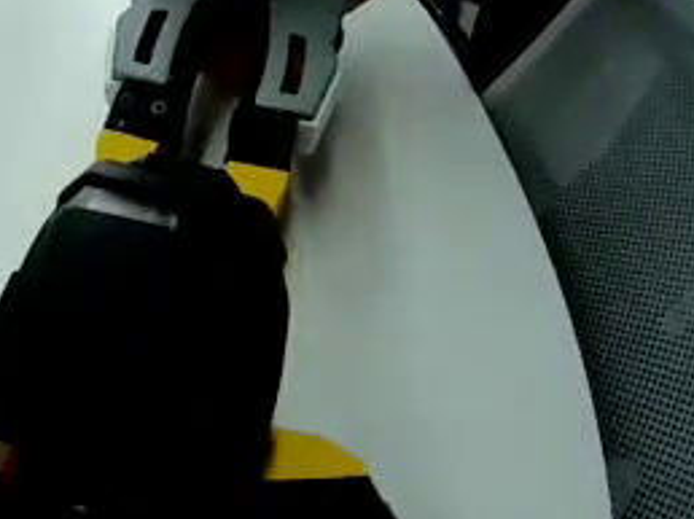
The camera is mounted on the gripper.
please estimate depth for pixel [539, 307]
25.5 centimetres

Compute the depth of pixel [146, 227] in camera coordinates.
7.8 centimetres

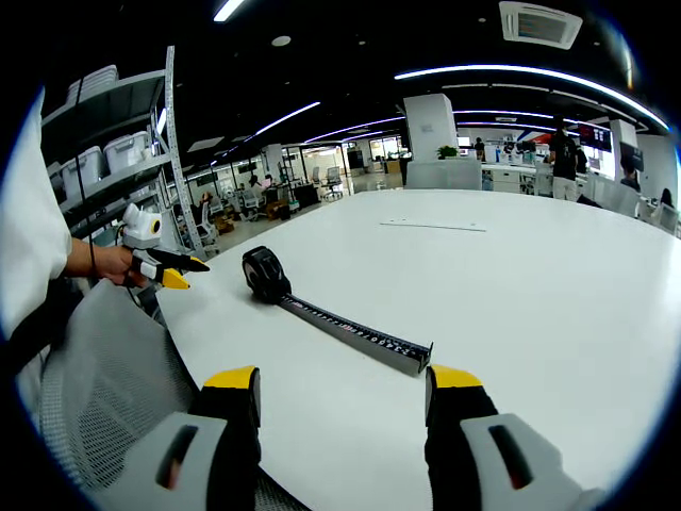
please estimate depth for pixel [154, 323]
30.8 centimetres

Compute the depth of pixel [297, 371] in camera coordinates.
21.8 centimetres

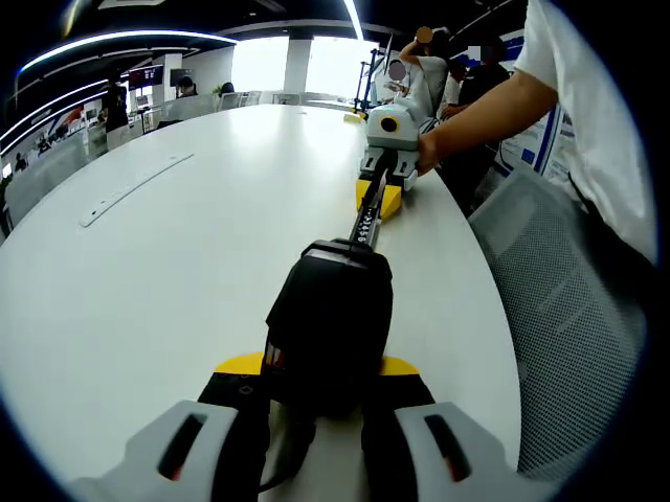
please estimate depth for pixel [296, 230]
23.4 centimetres

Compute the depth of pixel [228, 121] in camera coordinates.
73.2 centimetres

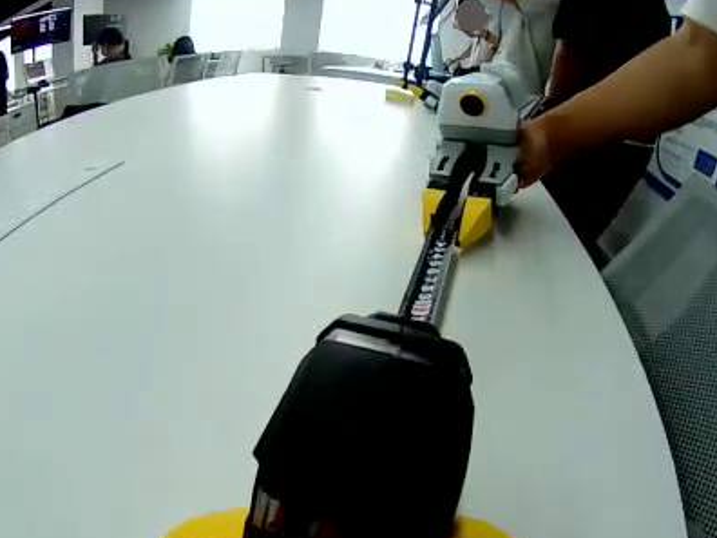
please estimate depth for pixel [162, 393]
15.5 centimetres

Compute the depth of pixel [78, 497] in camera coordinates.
10.2 centimetres

